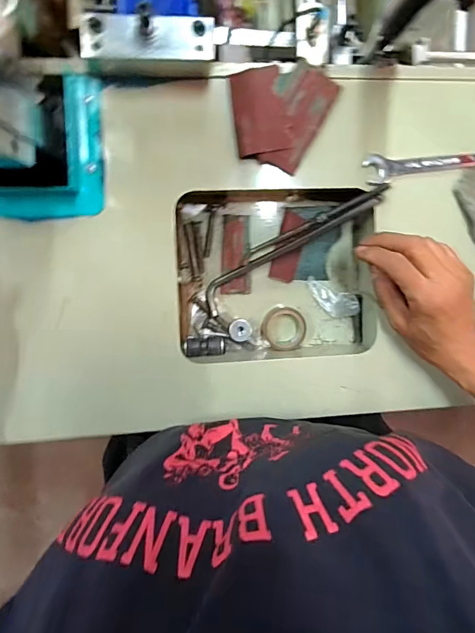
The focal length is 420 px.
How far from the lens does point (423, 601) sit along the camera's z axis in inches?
8.14

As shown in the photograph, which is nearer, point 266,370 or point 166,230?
point 166,230

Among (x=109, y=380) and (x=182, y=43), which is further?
(x=109, y=380)

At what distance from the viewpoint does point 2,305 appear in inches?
14.73

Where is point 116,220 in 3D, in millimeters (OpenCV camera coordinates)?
(-108, -88, 369)

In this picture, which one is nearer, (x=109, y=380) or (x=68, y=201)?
(x=68, y=201)

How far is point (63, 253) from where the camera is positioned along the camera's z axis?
36.8 cm

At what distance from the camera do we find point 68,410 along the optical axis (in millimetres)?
394

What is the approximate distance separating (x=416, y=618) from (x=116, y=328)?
0.978 feet

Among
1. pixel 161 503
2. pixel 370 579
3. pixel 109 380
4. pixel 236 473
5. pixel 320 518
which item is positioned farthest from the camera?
pixel 109 380

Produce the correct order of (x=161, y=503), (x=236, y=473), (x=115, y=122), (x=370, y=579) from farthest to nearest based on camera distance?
(x=115, y=122)
(x=236, y=473)
(x=161, y=503)
(x=370, y=579)

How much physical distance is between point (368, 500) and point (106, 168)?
0.32 m

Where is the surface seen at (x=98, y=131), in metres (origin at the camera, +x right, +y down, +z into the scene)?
(-0.121, -0.162, 0.351)

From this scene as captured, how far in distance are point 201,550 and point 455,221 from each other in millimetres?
351

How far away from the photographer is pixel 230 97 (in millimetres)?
353

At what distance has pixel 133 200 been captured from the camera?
36.7cm

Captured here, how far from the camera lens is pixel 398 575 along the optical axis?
0.711ft

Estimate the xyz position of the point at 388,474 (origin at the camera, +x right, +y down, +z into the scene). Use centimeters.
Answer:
(9.2, 9.4, 26.0)

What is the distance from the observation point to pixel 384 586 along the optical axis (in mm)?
214

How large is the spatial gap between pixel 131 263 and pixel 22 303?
0.10 metres

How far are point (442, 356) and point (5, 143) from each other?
37.1 centimetres

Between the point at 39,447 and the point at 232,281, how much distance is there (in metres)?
1.38

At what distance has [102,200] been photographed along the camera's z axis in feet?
1.20
